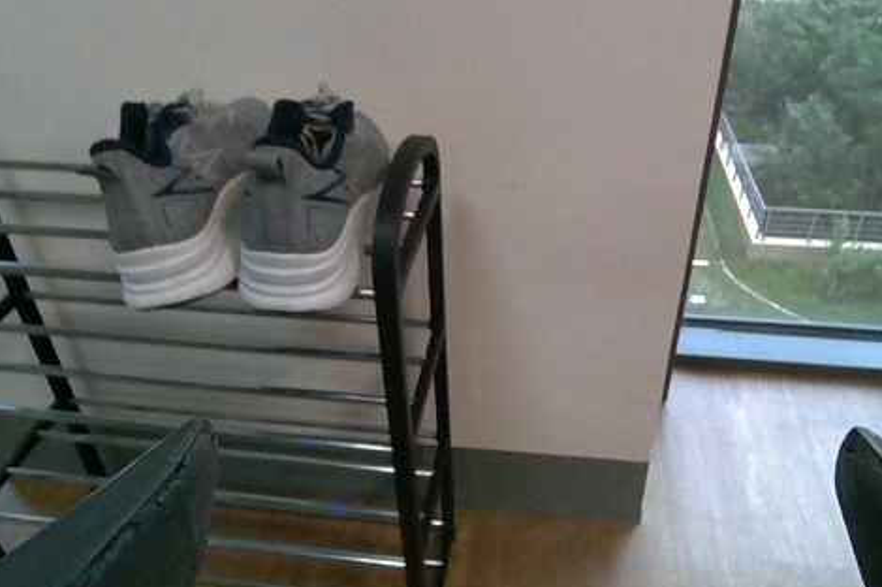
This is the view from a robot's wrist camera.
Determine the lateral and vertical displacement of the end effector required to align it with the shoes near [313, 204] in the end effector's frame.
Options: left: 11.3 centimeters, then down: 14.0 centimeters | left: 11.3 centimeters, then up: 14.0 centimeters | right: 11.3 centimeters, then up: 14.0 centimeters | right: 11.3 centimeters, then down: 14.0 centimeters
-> left: 11.3 centimeters, then down: 14.0 centimeters
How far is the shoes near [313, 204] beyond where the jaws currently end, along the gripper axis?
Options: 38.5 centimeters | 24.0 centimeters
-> 38.5 centimeters
